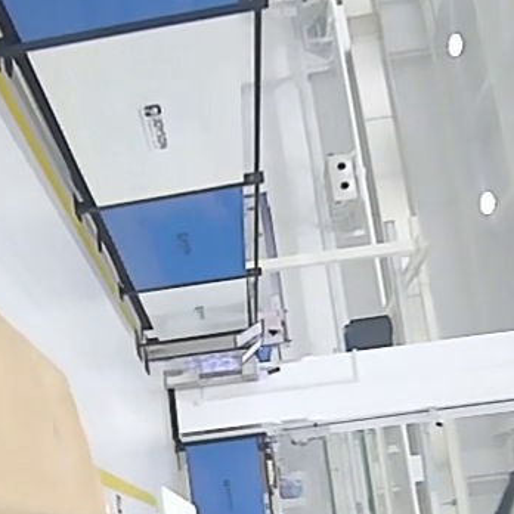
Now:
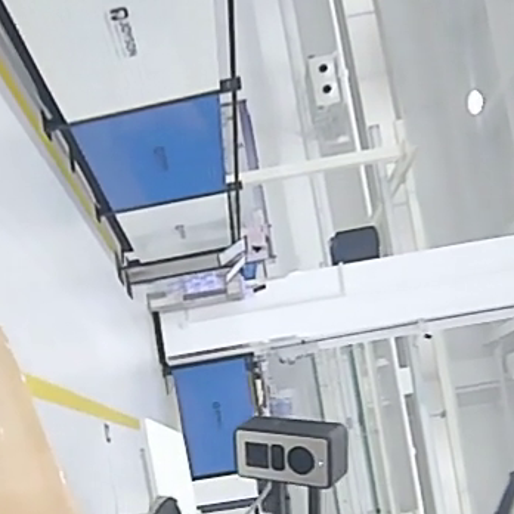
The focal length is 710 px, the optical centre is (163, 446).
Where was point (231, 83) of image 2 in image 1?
[254, 176]
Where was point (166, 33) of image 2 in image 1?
[195, 128]
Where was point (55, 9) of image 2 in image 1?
[93, 104]
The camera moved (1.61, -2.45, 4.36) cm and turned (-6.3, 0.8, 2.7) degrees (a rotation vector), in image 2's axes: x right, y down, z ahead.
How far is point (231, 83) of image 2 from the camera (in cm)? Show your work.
In image 1: (254, 176)
Lens distortion: too large to triangulate
Depth ≈ 388.9 cm
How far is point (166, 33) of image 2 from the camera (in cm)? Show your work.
In image 1: (195, 128)
Lens distortion: too large to triangulate
Depth ≈ 337.9 cm
